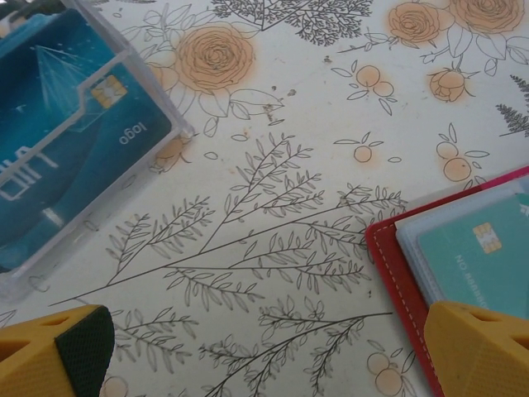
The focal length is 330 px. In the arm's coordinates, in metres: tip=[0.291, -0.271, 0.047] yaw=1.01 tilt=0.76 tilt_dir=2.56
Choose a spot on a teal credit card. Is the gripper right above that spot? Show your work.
Teal credit card: at (476, 254)
Where the gripper would land: (266, 315)
Error right in the image: about 0.082 m
Error up in the image: about 0.021 m
Image right, in the arm's axes = (cos(yaw), sin(yaw)) = (cos(1.01), sin(1.01)) = (0.532, 0.847)
Image up, in the arm's axes = (-sin(yaw), cos(yaw)) = (-0.847, 0.532)
Move = error right * image right + error up * image up = 0.082 * (0.532, 0.847) + 0.021 * (-0.847, 0.532) = (0.026, 0.081) m
New position = tip + move = (0.291, -0.271) + (0.026, 0.081) = (0.317, -0.190) m
Distance to move = sqrt(0.026^2 + 0.081^2) = 0.085 m
Lined up (within 0.02 m)? 0.085 >= 0.02, so no
